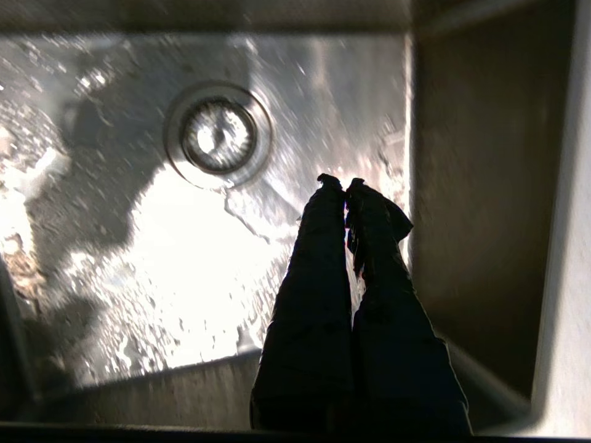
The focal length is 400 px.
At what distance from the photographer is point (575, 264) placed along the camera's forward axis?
0.341m

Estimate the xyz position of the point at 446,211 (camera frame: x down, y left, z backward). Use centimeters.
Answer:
(-1.0, -16.8, -44.4)

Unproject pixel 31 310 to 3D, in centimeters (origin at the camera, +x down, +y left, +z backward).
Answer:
(9.3, 27.7, -41.8)

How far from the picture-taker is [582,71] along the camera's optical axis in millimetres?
294

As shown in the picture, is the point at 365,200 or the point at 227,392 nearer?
the point at 365,200

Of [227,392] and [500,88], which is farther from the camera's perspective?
[227,392]

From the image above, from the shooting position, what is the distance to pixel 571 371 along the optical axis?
375 mm

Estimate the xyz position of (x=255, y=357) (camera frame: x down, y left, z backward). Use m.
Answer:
(0.171, 0.050, -0.500)

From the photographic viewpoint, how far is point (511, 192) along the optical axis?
1.172ft

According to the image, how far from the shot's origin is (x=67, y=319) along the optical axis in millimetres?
432

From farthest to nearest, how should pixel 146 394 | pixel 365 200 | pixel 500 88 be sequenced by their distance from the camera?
pixel 146 394
pixel 500 88
pixel 365 200

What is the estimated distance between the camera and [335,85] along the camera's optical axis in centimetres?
45.3

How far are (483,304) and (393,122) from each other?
0.232 meters

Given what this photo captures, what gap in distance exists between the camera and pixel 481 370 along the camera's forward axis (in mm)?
428

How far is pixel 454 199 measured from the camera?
427mm

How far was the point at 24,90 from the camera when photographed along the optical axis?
365 millimetres

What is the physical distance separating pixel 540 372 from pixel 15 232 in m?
0.521

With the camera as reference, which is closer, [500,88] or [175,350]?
[500,88]

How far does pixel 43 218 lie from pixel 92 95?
0.433ft

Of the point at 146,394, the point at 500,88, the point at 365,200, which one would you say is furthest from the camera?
the point at 146,394

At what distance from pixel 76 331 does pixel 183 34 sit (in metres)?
0.334

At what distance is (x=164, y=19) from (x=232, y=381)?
0.394 m

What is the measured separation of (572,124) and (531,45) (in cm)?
7.0
